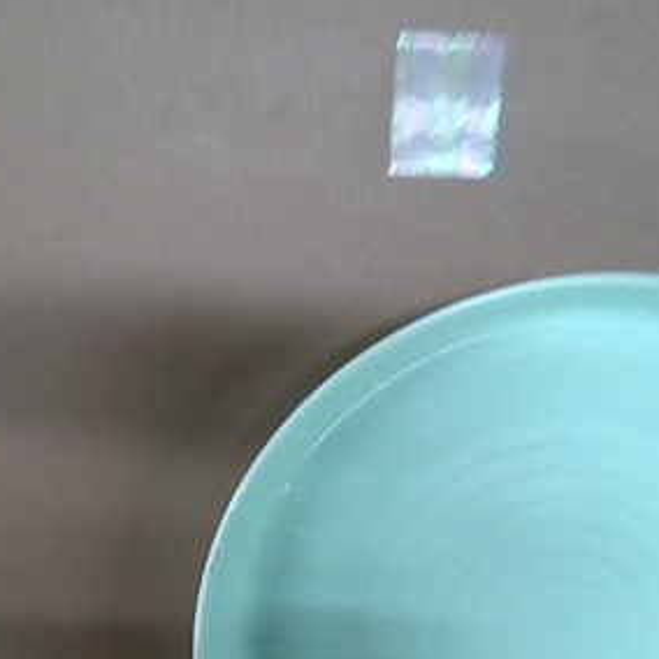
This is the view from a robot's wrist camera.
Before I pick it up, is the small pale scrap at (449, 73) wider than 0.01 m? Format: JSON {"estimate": true}
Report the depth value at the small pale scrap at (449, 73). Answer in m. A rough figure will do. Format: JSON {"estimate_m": 0.20}
